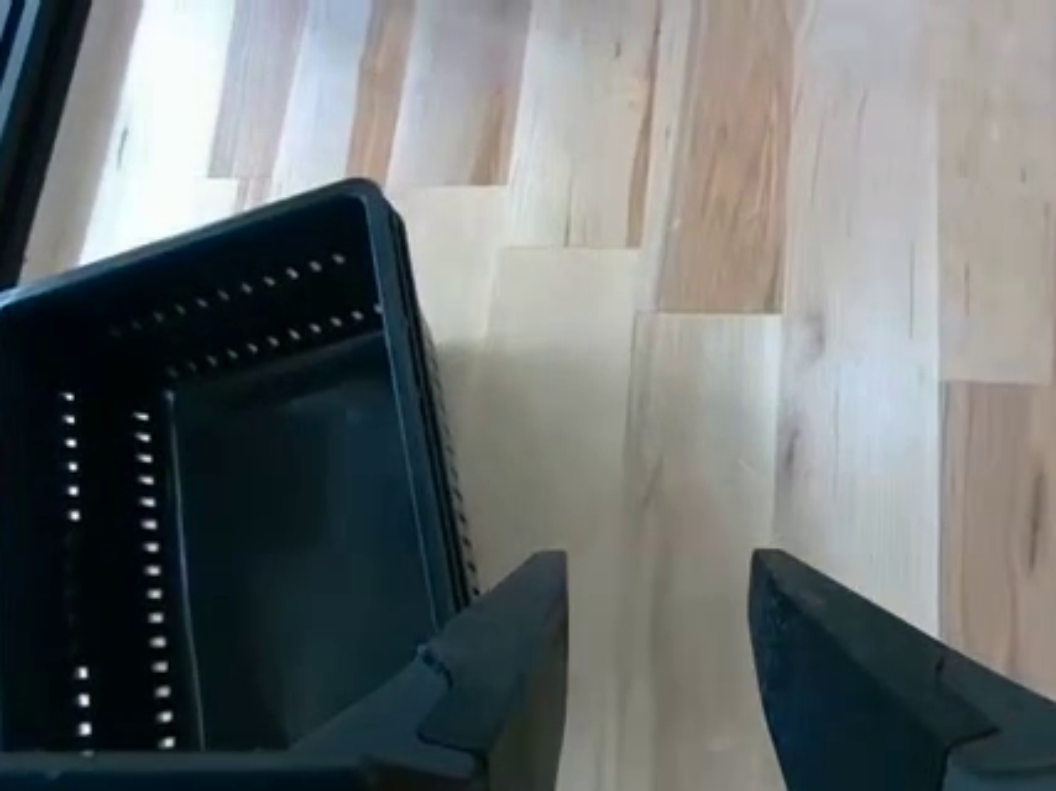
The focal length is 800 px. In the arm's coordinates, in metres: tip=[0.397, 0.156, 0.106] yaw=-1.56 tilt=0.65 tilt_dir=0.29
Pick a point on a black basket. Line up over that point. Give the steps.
Black basket: pixel (228, 569)
Spot straight below the gripper: (719, 634)
Gap right in the image: about -0.143 m
Gap up in the image: about 0.020 m
Image right, in the arm's axes = (cos(yaw), sin(yaw)) = (cos(-1.56), sin(-1.56)) = (0.011, -1.000)
Image up, in the arm's axes = (-sin(yaw), cos(yaw)) = (1.000, 0.011)
Move = gap right * image right + gap up * image up = -0.143 * (0.011, -1.000) + 0.020 * (1.000, 0.011) = (0.018, 0.143) m
New position = tip + move = (0.397, 0.156) + (0.018, 0.143) = (0.415, 0.299) m
Distance to move = sqrt(0.018^2 + 0.143^2) = 0.144 m
Lined up before the move (within 0.02 m)? 0.144 >= 0.02, so no
